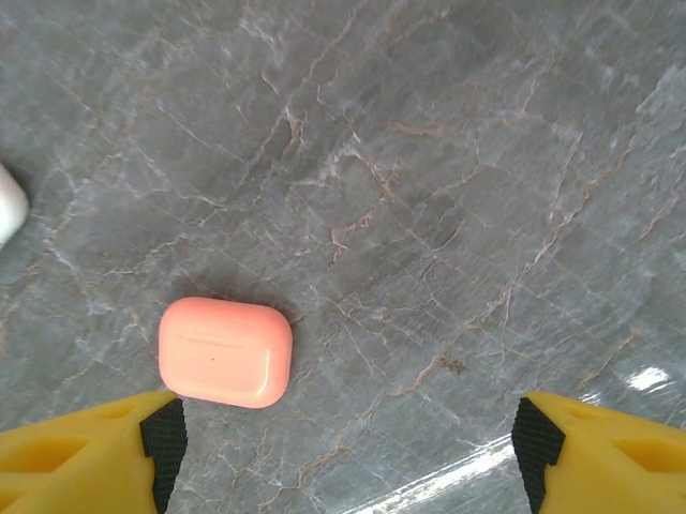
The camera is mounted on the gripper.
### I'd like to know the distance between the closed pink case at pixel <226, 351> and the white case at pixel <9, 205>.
5.1 in

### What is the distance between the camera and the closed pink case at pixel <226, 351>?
6.9 in

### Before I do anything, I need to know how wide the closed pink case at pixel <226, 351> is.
2.3 in

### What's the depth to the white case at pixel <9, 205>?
7.7 in

